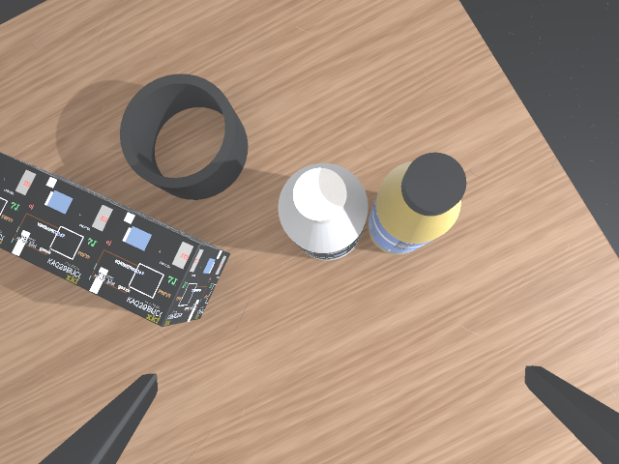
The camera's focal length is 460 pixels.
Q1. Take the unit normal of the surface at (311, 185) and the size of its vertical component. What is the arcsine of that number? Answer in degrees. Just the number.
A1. 90

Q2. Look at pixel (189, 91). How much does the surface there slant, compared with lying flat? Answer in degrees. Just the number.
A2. 90

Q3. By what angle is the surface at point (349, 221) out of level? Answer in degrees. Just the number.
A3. 59

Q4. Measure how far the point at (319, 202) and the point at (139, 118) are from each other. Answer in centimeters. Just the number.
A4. 19.8

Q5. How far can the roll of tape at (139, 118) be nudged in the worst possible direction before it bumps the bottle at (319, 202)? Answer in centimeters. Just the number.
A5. 6.0

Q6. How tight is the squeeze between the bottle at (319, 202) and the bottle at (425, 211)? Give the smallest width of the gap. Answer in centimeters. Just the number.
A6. 0.5

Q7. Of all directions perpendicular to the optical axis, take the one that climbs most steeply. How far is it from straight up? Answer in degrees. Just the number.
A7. 82

